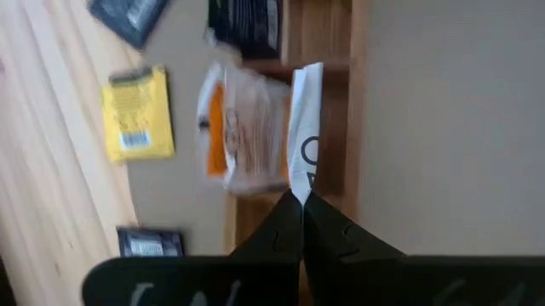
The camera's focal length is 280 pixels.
Between the point at x=260, y=171 and the point at x=77, y=20, the greater distance from the camera belongs to the point at x=77, y=20.
The point at x=134, y=229 lies at roughly 9.3 inches from the camera.
The point at x=463, y=142 is at a depth of 7.2 inches.
The distance from the camera to the point at x=152, y=211 exceeds that to the point at x=518, y=122 by 2.5 inches.
Seen from the camera, the point at x=436, y=36 lies at a depth of 7.2 inches.
